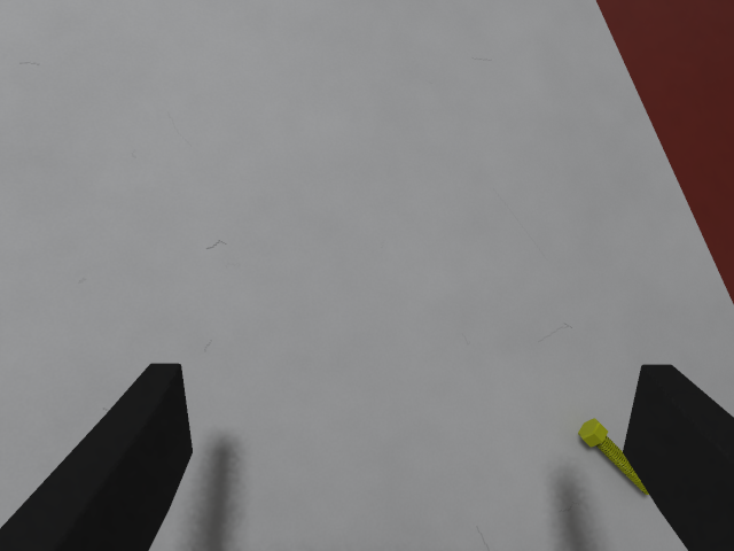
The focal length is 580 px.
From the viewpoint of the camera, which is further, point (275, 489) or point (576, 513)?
point (576, 513)

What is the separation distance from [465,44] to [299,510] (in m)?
0.173

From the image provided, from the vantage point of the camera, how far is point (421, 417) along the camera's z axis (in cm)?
17.6

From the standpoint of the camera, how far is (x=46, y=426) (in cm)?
14.2

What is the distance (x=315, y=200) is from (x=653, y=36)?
1.857m

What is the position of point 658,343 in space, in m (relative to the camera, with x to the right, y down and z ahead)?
(0.109, 0.025, 0.215)

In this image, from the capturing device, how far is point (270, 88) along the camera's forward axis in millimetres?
187

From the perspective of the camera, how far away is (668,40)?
5.595 feet

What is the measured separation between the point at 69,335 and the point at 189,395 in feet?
0.112

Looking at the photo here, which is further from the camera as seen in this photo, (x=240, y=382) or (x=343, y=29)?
(x=343, y=29)

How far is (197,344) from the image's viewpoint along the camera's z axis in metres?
0.159

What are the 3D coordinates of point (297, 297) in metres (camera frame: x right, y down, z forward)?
(-0.021, 0.007, 0.172)

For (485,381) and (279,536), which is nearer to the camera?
(279,536)

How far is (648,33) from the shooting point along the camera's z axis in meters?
1.683

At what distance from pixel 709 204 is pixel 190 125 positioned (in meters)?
1.735

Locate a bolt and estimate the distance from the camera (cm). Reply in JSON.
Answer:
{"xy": [609, 449], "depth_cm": 18.9}

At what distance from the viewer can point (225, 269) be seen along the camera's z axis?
167 mm

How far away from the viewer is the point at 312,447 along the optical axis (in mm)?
163
